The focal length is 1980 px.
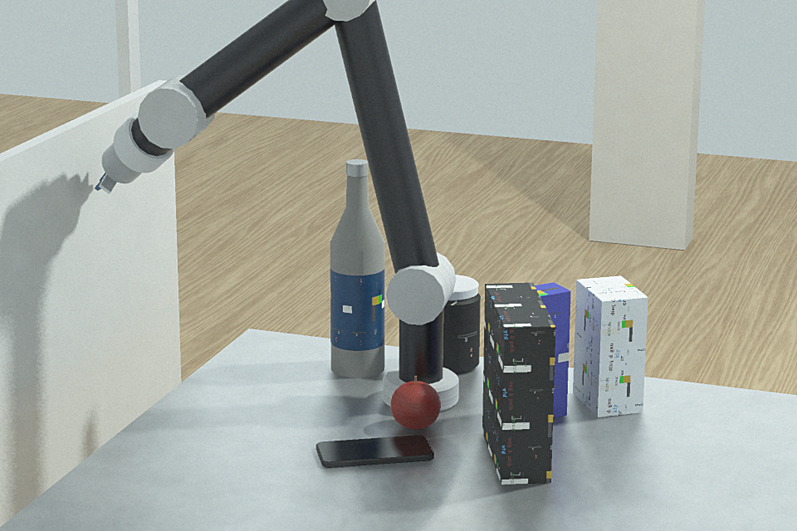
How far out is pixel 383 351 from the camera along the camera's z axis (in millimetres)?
2777

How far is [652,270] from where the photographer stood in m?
5.811

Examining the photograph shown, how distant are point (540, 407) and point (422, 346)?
0.281 m

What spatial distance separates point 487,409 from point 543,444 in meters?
0.135

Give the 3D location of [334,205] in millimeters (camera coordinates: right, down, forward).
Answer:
(-210, -196, 6458)

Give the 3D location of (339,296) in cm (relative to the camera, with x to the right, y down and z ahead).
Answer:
(-8.2, 4.3, 273.5)

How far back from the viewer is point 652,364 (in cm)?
505.4

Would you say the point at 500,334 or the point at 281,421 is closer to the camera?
the point at 500,334

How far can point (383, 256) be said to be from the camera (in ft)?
8.970

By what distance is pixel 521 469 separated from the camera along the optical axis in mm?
2410

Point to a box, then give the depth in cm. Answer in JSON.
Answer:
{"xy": [609, 346], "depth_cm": 259.7}

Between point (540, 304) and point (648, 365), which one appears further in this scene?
point (648, 365)

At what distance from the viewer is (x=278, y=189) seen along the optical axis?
663.9 centimetres

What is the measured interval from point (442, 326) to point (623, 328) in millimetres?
240

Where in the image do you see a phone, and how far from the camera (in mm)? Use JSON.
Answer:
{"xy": [374, 451], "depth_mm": 2490}

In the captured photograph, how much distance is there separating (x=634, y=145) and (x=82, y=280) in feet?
11.390

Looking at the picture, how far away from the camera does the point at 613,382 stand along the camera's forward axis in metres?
2.614

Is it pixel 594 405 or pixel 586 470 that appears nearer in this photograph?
pixel 586 470

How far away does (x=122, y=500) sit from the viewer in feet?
7.762
